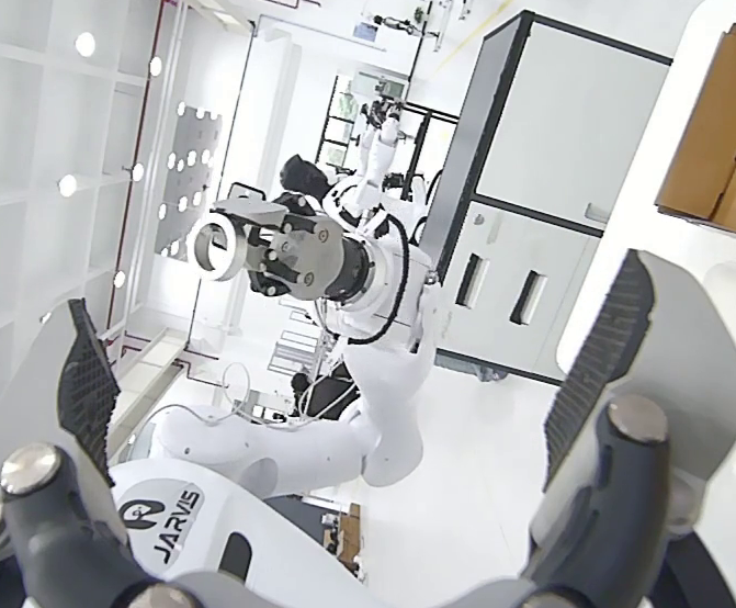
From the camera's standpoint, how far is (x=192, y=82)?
20.108 feet

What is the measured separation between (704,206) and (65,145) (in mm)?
5373

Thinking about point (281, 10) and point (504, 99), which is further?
point (281, 10)

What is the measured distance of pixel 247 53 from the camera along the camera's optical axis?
19.808 feet

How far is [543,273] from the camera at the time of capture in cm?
118.6

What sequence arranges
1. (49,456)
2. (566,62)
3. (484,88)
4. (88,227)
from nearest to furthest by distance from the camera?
(49,456) → (566,62) → (484,88) → (88,227)

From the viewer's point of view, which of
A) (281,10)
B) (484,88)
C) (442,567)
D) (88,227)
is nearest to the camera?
(484,88)

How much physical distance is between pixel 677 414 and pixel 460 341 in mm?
1194

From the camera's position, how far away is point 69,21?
430.4 centimetres

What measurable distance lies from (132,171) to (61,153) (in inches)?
51.01

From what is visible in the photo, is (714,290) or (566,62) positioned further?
(566,62)

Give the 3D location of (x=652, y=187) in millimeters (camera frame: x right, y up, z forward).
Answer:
(414, 168, 762)

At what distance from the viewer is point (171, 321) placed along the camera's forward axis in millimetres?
6602

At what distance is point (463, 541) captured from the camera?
10.376ft

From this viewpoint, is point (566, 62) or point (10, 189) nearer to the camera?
point (566, 62)

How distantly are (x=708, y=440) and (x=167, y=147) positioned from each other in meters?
6.826

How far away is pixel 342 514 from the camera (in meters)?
5.664

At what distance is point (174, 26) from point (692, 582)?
7000 mm

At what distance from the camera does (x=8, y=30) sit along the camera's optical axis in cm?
372.5

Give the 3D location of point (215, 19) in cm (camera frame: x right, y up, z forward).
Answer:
(-183.5, 328.8, 591.8)

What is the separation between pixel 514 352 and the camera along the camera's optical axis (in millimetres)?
1277

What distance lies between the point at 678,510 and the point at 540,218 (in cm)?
112.1

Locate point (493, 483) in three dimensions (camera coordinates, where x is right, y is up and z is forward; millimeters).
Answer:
(683, -1042, 3038)
